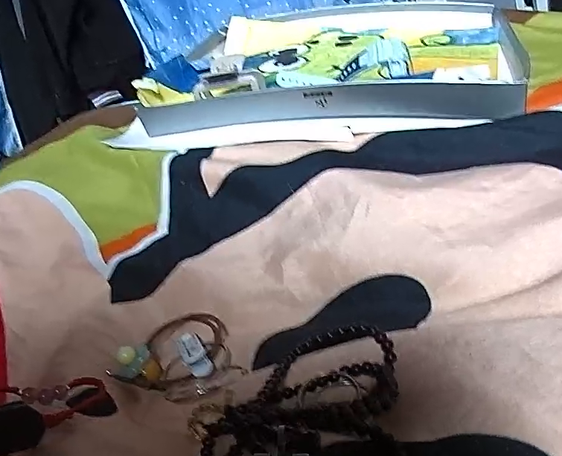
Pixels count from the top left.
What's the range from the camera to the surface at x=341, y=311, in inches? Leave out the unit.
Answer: 10.1
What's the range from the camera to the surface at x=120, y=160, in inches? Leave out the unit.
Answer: 15.7
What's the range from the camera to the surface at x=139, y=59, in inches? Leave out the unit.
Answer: 47.1
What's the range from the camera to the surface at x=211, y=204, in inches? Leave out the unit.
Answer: 13.2
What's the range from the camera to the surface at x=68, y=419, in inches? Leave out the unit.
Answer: 7.6
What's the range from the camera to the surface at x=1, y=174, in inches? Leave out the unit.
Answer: 18.6
